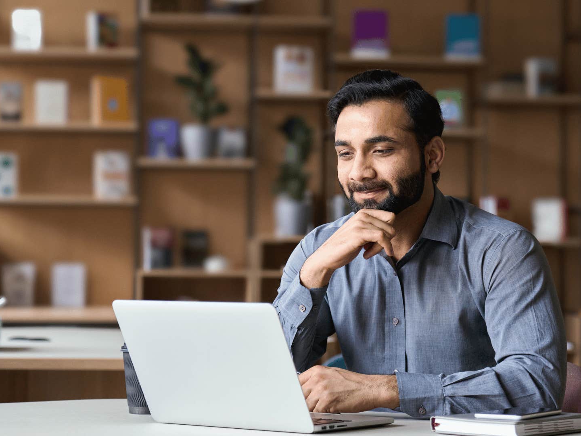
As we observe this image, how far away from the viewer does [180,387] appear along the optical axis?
1.37 meters

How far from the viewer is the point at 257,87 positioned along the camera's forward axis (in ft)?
16.4

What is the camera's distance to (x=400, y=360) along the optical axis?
1781 mm

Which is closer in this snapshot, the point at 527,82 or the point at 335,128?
the point at 335,128

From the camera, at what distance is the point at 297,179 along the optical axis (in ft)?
15.5

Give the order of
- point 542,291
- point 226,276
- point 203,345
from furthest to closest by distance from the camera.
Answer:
1. point 226,276
2. point 542,291
3. point 203,345

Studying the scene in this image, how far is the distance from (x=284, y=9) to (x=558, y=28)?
1.68 metres

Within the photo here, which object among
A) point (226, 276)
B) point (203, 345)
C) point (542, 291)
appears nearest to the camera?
point (203, 345)

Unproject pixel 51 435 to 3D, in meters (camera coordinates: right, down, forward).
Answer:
(-0.37, 0.33, 1.31)

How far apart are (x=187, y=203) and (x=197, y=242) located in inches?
9.9

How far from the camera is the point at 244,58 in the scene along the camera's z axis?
5024mm

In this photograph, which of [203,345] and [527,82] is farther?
[527,82]

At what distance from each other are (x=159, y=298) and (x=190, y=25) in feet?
5.18

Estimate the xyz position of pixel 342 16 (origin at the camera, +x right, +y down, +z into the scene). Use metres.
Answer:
(0.31, -1.20, 5.03)

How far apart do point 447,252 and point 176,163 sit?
3112 millimetres

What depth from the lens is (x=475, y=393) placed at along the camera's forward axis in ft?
4.85

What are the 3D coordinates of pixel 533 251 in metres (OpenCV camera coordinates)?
(0.49, 0.07, 1.68)

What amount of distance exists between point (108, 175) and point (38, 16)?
0.98 m

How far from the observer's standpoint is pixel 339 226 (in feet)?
6.56

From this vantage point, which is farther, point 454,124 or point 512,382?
point 454,124

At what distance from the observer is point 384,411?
5.44 feet

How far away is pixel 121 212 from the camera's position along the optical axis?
5012 mm

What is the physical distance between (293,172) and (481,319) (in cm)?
306
